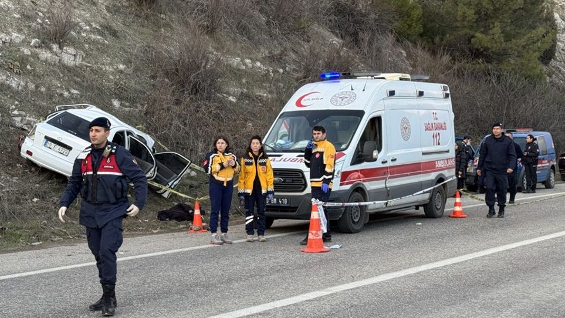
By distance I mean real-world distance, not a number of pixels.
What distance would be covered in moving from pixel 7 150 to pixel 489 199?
10305mm

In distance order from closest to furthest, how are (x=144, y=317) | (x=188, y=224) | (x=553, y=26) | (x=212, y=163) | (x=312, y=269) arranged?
(x=144, y=317)
(x=312, y=269)
(x=212, y=163)
(x=188, y=224)
(x=553, y=26)

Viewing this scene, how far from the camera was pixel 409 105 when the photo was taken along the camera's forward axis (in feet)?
48.6

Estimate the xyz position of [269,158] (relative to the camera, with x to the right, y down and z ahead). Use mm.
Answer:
(-226, -15, 13143)

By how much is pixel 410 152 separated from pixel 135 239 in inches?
219

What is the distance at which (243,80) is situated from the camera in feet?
83.6

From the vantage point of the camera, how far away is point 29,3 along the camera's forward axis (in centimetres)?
2231

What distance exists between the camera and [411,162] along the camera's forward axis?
14.8m

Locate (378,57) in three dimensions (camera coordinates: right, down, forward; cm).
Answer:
(420, -442, 3321)

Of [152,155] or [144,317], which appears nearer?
[144,317]

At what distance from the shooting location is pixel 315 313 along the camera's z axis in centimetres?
721

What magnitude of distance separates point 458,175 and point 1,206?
566 inches

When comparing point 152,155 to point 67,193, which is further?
point 152,155

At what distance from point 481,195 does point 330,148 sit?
12799 millimetres

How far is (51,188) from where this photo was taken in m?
15.4

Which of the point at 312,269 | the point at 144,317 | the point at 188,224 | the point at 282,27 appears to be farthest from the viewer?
the point at 282,27

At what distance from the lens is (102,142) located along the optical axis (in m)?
6.98

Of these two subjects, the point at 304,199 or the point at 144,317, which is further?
the point at 304,199

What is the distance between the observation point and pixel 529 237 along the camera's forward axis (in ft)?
41.5

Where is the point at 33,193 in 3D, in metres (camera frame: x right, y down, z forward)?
(-4.95, 0.70, 14.85)

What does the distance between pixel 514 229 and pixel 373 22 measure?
76.4ft

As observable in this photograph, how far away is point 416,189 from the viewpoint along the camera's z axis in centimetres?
1509

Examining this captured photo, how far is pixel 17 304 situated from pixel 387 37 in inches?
1179
